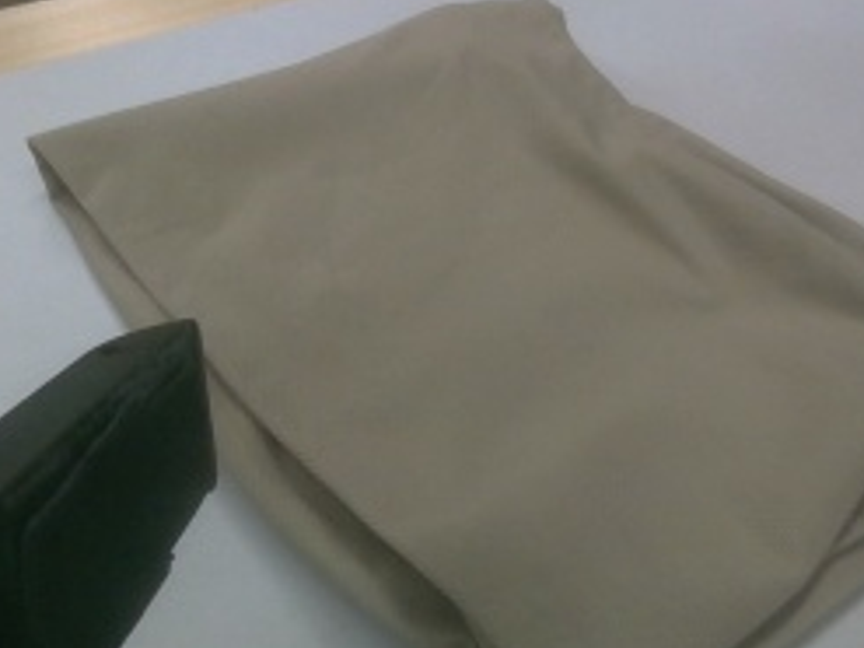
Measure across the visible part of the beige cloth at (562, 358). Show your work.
Actual size ≈ 22.9 cm
Opposite edges: (271, 73), (823, 615)
Size in pixels = √((823 - 271)² + (615 - 73)²) = 774 px
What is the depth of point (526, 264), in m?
0.218
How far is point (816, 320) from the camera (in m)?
0.200
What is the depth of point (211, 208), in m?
0.230
